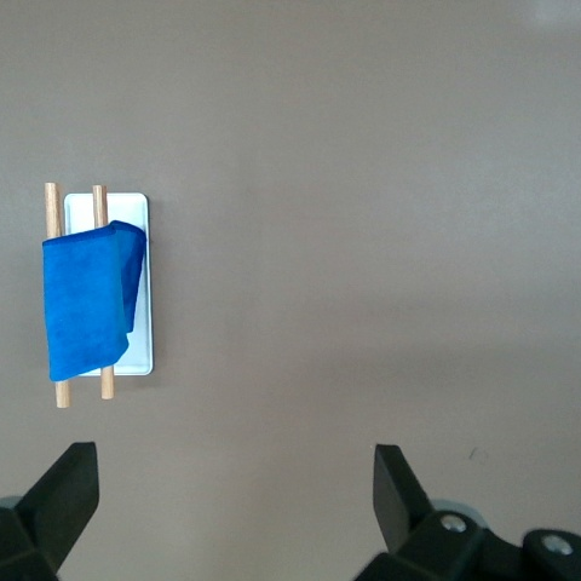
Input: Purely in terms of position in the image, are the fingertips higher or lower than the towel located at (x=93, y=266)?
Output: lower
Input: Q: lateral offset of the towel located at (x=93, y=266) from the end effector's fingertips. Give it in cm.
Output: 17.5 centimetres to the left
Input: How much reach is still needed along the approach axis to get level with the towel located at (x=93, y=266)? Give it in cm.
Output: 34.6 centimetres
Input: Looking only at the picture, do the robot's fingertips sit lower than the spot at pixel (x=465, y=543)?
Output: no
